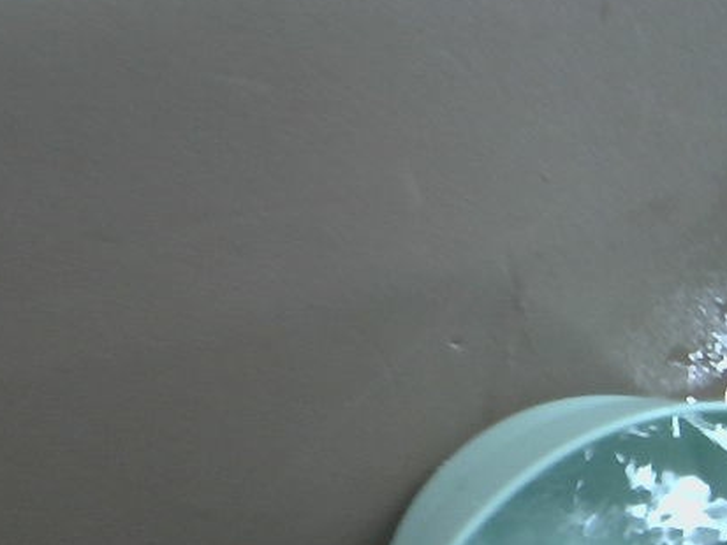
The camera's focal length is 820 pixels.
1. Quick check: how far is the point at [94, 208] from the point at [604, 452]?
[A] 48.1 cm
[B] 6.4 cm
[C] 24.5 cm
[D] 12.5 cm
[D] 12.5 cm
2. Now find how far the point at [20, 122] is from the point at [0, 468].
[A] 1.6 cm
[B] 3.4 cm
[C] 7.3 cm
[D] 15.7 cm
[C] 7.3 cm
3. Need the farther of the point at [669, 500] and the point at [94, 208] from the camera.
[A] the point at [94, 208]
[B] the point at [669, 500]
[B] the point at [669, 500]
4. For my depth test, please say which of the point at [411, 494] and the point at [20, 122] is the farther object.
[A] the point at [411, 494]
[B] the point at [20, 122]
[A] the point at [411, 494]
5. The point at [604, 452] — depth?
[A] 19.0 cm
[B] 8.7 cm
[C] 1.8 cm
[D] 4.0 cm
[A] 19.0 cm
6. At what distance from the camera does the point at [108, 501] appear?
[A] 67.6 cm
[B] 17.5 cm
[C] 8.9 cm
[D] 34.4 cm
[B] 17.5 cm
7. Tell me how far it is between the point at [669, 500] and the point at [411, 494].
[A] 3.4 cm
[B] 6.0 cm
[B] 6.0 cm
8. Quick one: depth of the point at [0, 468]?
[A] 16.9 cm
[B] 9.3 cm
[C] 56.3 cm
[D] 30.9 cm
[A] 16.9 cm
